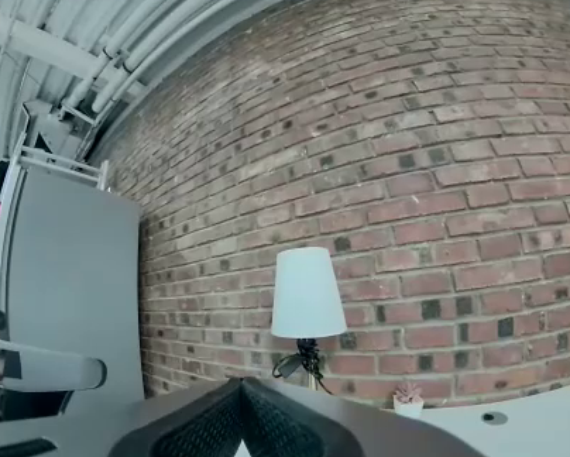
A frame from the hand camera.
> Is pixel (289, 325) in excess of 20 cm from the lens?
Yes.
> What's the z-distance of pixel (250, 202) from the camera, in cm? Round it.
68 cm.
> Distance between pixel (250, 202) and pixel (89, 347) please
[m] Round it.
0.78 m.
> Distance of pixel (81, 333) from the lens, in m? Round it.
0.47 m.
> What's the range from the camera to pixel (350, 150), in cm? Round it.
59 cm.
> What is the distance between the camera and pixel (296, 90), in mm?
717 mm.
